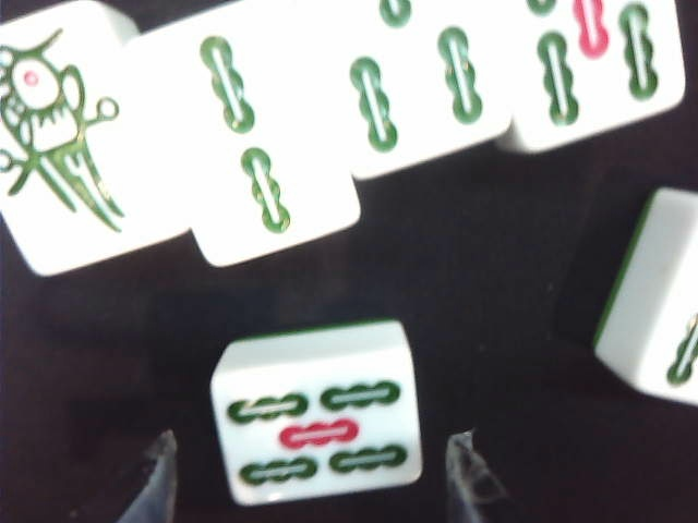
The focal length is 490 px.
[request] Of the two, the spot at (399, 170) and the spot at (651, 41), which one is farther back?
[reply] My answer is the spot at (399, 170).
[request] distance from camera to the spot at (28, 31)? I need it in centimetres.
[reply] Looks like 9.1 cm.
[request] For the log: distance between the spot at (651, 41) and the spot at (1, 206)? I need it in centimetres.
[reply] Estimated: 13.1 cm.
